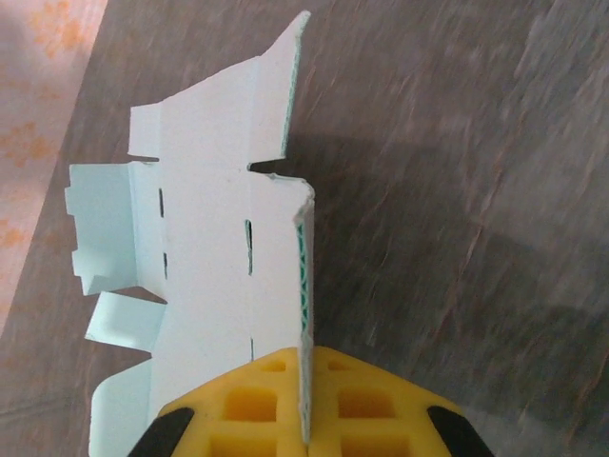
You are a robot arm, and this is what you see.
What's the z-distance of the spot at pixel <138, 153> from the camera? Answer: roughly 26.7 cm
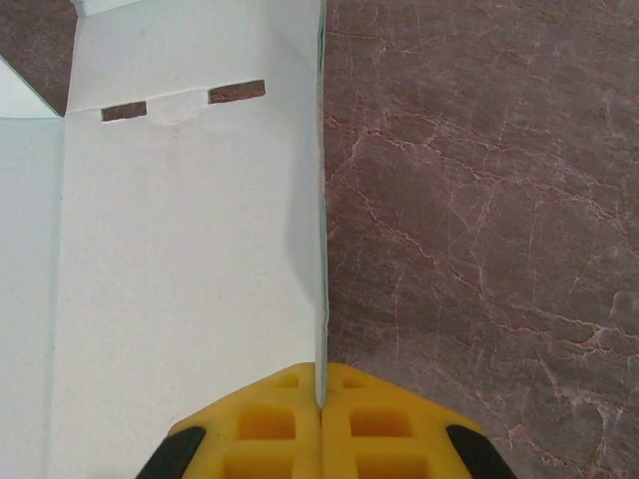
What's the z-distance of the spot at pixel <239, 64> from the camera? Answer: roughly 15.2 cm
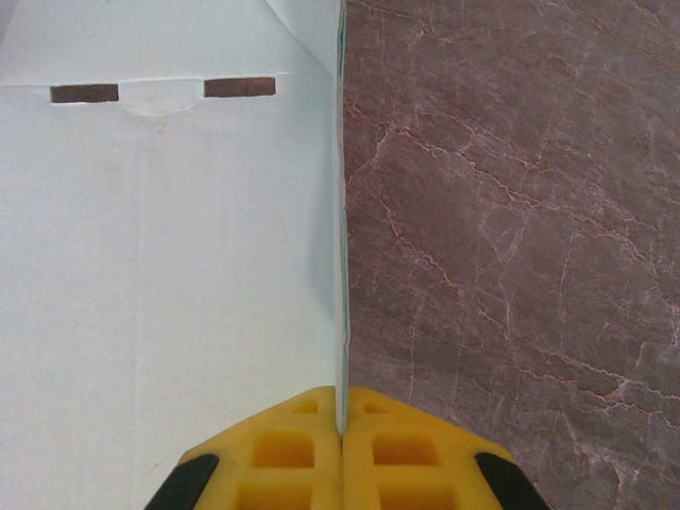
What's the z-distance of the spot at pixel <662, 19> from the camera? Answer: roughly 23.5 cm
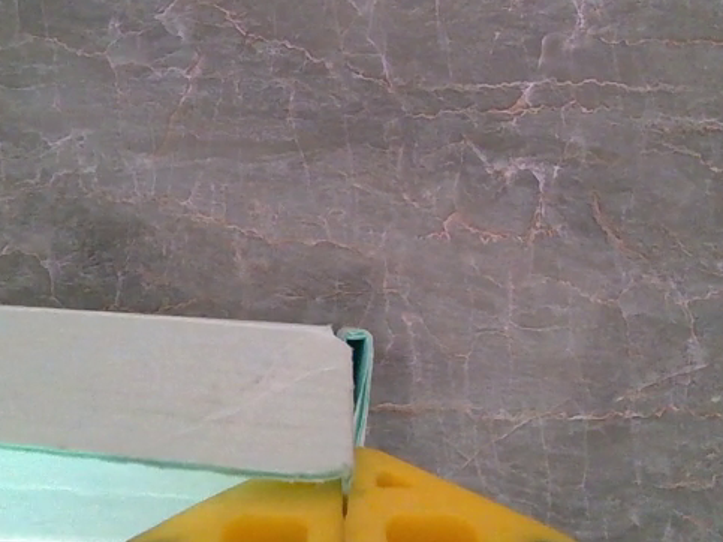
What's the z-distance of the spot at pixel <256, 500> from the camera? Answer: roughly 7.4 cm
